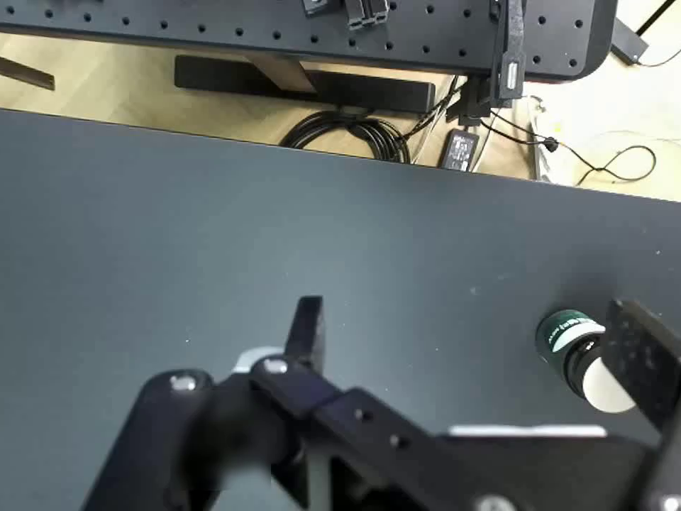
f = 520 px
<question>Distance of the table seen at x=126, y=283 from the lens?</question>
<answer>About 55.1 cm.</answer>
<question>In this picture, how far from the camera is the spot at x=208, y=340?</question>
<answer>About 55.9 cm.</answer>
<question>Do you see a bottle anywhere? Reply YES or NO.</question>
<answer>YES.</answer>
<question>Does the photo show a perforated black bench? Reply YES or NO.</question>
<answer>YES.</answer>
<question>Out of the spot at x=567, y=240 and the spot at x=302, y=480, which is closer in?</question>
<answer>The spot at x=302, y=480.</answer>
